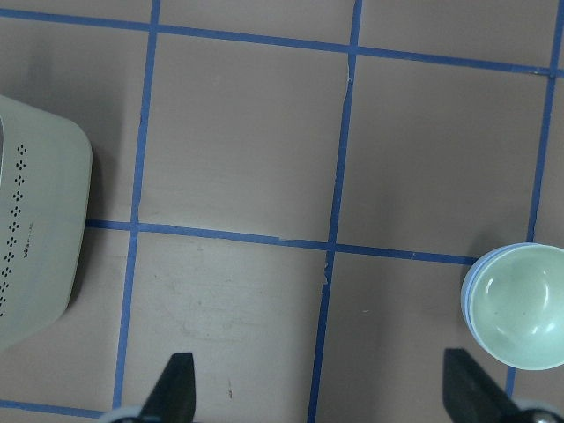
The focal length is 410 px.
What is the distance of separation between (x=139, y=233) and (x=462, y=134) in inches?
15.95

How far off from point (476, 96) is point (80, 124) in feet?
1.55

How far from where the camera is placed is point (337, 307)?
1.625 feet

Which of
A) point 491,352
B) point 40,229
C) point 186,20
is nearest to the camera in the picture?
point 40,229

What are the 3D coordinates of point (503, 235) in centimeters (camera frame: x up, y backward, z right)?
(-3.0, -49.6, 26.5)

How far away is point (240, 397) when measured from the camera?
498 millimetres

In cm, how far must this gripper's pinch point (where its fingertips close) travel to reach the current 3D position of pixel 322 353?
35.8

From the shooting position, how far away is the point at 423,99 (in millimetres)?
487

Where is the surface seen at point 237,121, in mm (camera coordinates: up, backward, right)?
(107, -486, -58)

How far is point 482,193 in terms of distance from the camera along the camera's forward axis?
19.40 inches

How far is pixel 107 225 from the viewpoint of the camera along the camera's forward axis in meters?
0.49

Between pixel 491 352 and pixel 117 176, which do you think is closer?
pixel 491 352

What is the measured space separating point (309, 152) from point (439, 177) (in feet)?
0.52

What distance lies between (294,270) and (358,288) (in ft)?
0.26

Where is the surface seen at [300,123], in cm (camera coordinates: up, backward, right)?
(10.4, -48.7, 1.7)

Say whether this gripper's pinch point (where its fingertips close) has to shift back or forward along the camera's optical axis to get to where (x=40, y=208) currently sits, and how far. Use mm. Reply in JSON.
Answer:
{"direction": "forward", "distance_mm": 226}

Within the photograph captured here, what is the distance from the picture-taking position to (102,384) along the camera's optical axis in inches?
19.54

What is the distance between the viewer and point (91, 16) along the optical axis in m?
0.48

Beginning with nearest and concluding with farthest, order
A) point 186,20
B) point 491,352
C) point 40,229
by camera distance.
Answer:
point 40,229
point 491,352
point 186,20

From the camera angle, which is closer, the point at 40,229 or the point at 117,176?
the point at 40,229

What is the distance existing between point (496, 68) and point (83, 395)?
637 millimetres

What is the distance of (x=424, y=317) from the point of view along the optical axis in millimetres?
498

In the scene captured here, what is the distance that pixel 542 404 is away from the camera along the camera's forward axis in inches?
19.99

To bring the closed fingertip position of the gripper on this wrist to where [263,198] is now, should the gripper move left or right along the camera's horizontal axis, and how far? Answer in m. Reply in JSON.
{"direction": "left", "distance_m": 0.039}

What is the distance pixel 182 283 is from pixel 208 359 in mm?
98

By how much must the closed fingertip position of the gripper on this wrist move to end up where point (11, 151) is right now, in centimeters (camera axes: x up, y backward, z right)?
(10.8, -18.0, -24.1)
